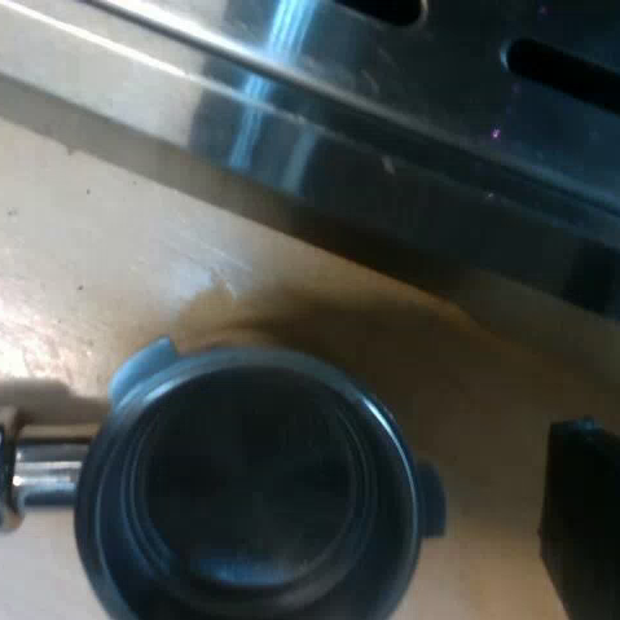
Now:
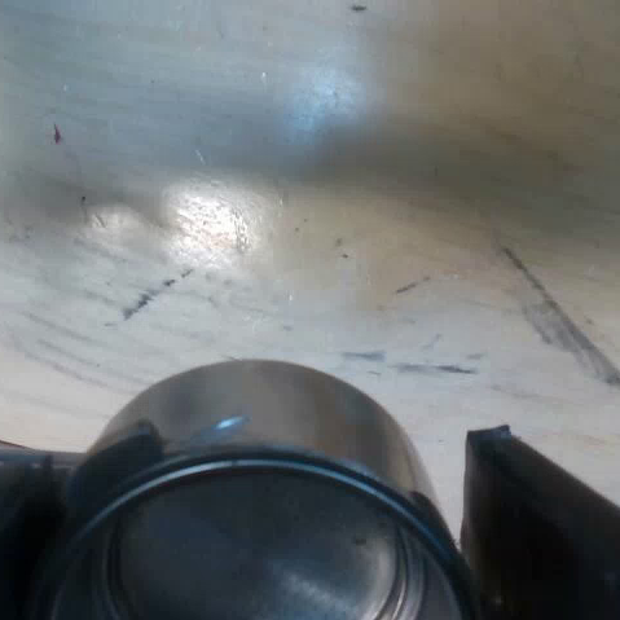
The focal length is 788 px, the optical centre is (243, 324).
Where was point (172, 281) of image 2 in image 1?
out of view
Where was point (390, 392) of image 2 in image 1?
out of view
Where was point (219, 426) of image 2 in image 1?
moved
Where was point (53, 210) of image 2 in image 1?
out of view
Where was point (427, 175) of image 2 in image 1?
out of view
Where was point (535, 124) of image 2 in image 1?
out of view
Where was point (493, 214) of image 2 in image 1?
out of view
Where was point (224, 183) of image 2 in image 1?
out of view
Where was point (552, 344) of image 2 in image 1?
out of view
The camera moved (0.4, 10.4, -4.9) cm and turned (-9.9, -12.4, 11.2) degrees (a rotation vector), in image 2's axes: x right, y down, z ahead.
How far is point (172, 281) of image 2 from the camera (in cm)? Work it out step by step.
Match in image 1: out of view, so can't triangulate
Depth ≈ 27.1 cm
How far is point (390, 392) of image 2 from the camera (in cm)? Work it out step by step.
Match in image 1: out of view, so can't triangulate
Depth ≈ 26.7 cm
